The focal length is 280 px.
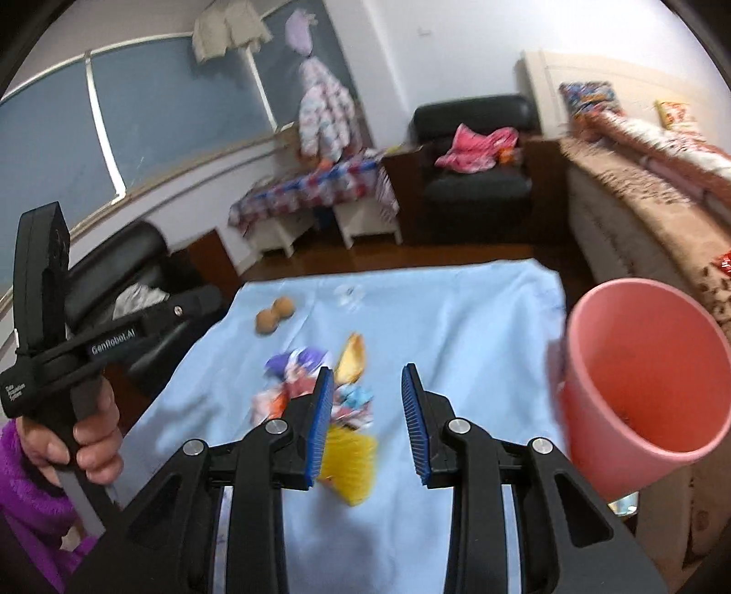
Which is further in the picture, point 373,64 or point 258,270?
point 258,270

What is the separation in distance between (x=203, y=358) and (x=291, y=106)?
98.34 inches

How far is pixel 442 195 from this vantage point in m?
1.30

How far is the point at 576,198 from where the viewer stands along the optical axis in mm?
909

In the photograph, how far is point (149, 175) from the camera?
4.238 ft

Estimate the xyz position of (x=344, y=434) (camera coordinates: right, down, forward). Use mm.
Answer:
(-16, 95, 186)

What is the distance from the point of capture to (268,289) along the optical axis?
1.630 ft

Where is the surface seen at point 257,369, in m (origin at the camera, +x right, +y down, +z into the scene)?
(-0.146, 0.090, 0.347)

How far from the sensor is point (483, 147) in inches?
51.51

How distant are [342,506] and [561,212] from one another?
1424 mm

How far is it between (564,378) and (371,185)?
4.742ft

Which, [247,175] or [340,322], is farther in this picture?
[247,175]

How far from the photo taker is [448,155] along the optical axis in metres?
1.43

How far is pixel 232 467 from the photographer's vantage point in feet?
0.20

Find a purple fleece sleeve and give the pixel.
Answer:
(28,503)

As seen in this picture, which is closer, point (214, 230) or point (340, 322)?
point (340, 322)

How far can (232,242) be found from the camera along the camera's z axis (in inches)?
78.97

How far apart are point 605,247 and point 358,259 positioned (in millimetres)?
1306
